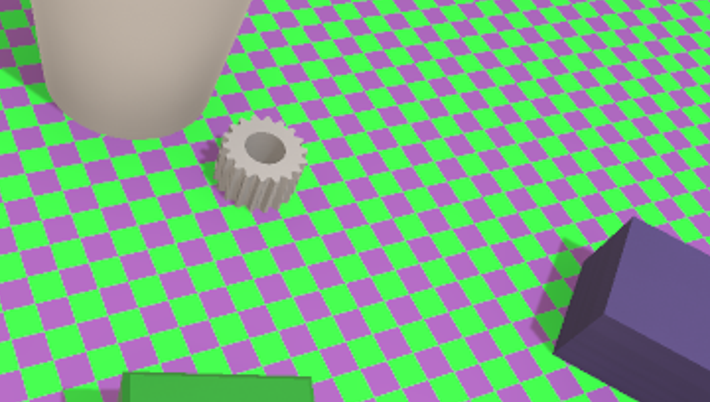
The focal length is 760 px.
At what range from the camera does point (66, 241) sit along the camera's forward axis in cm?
20.6

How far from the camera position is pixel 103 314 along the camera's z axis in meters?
0.197

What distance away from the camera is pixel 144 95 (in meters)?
0.220

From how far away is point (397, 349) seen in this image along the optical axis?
222 mm

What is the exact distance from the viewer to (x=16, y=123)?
0.226 meters

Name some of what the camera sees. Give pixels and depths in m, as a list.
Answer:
- gear [257, 178]: 0.226 m

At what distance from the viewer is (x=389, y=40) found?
1.009 feet

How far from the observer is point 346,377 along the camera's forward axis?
211 millimetres

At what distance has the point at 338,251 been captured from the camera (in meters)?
0.237
